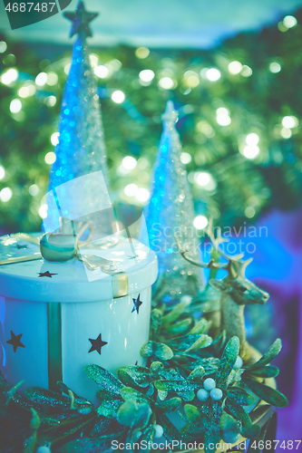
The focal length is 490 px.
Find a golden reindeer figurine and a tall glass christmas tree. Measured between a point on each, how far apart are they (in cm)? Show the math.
Golden reindeer figurine: at (232, 293), depth ≈ 39.9 cm
Tall glass christmas tree: at (171, 215), depth ≈ 42.9 cm
Difference across the image ≈ 8.1 cm
Depth difference = 42.9 − 39.9 = 3.0 cm
Total distance = √(difference across the image² + depth difference²) = √(8.1² + 3.0²) = 8.6 cm
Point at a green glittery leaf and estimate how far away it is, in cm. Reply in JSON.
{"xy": [228, 361], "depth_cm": 34.3}
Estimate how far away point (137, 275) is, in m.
0.348
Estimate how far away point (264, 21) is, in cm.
54.6
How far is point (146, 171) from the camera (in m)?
0.586
